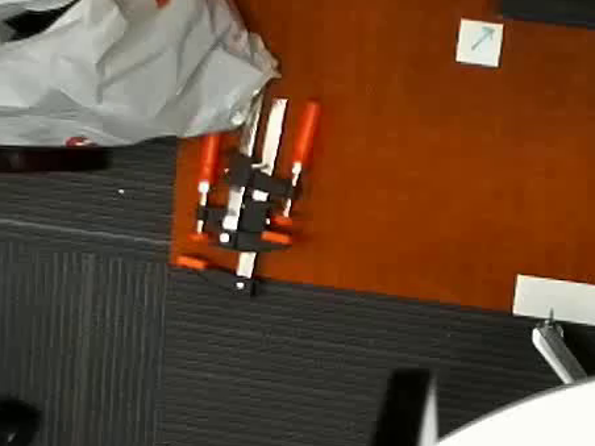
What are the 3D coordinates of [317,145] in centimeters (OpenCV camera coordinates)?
(2.9, -9.8, 126.6)

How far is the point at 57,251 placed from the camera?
1.367 m

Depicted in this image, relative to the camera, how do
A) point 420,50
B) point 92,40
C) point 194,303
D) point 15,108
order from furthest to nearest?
point 194,303 > point 420,50 > point 15,108 > point 92,40

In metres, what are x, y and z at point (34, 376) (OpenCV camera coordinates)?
(-0.341, 0.209, 1.385)

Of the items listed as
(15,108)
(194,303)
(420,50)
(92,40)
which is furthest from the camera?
(194,303)

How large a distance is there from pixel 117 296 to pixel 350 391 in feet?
1.084

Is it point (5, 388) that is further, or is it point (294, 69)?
point (5, 388)

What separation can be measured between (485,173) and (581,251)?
0.158 meters

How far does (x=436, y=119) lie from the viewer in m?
1.224

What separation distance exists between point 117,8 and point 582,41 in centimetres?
53.7

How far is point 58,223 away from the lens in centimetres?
136.5

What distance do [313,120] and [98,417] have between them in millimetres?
496

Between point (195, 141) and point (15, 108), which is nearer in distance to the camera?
point (15, 108)

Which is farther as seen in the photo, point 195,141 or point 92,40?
point 195,141

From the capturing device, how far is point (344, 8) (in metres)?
1.244

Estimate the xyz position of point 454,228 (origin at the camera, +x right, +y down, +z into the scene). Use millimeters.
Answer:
(200, 6, 1227)

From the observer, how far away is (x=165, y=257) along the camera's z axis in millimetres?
1327

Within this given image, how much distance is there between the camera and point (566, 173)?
3.879ft

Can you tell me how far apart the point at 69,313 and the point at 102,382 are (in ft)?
0.328

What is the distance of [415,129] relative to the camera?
4.043 ft

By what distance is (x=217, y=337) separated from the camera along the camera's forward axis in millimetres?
1316

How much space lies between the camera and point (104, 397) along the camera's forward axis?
1361mm

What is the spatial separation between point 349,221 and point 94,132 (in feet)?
1.038
